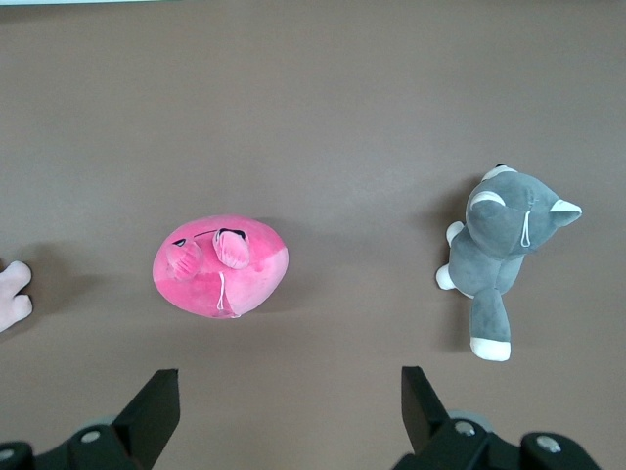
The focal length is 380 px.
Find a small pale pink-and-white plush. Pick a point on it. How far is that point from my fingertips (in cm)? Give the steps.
Where the fingertips would meet: pixel (290, 374), depth ≈ 16.4 cm
Small pale pink-and-white plush: pixel (16, 307), depth ≈ 59.3 cm
Ahead = object depth − fingertip depth = 59.3 − 16.4 = 42.9 cm
Right of the fingertips ≈ -46.3 cm
Down from the fingertips ≈ 5.3 cm
Distance = √(ahead² + right² + down²) = √(42.9² + (-46.3)² + 5.3²) = 63.3 cm
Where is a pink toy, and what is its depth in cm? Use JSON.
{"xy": [220, 264], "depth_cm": 46.2}
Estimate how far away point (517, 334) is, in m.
0.63
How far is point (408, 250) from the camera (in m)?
0.62
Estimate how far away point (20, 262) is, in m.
0.61
